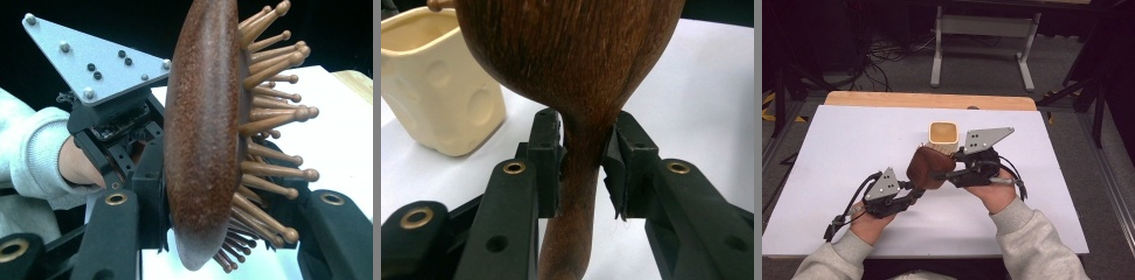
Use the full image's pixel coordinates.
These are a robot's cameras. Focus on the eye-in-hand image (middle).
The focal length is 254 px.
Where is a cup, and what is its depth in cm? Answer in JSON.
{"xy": [428, 82], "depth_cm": 18.2}
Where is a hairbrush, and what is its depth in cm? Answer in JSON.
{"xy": [574, 64], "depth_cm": 7.1}
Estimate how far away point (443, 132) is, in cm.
21.7
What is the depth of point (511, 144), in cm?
25.6
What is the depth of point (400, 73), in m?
0.178
